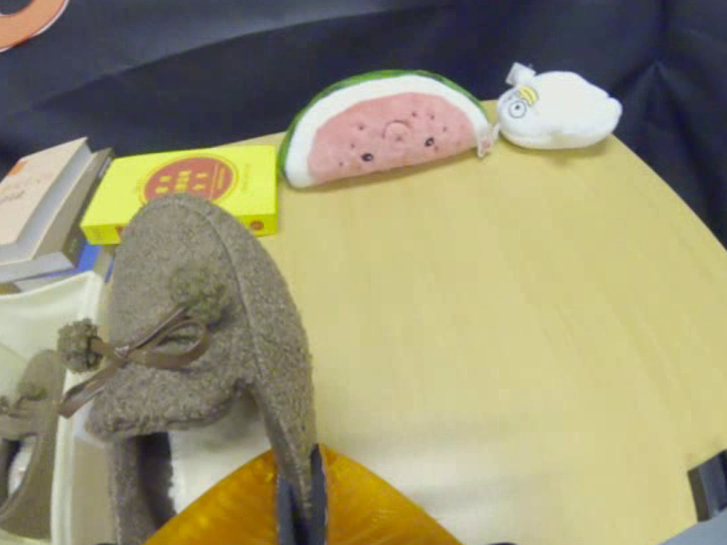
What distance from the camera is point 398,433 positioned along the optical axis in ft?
1.113

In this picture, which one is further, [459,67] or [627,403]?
[459,67]

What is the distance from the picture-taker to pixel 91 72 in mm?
620

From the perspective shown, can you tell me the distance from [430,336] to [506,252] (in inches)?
6.41

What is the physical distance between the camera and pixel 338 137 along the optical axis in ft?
1.769

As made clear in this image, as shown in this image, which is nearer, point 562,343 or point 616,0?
point 562,343

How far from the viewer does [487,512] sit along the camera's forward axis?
279mm

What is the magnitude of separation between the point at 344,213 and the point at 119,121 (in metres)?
0.557

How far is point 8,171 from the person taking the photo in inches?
27.53

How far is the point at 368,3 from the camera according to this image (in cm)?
65.5

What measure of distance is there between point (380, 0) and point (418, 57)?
0.527ft

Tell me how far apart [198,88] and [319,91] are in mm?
241

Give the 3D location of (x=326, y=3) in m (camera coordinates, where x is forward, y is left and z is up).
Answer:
(0.641, 0.054, 0.569)

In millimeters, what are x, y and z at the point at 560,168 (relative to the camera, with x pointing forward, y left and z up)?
(615, -318, 185)

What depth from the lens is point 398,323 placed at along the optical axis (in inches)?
16.79

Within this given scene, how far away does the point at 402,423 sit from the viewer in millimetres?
346

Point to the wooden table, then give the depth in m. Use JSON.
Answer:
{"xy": [547, 331], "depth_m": 0.407}

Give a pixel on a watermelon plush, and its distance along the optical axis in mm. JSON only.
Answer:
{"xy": [387, 131], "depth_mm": 544}

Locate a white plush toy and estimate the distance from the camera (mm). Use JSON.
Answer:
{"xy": [558, 109], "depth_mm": 548}

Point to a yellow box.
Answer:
(187, 184)

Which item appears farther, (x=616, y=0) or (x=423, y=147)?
(x=616, y=0)
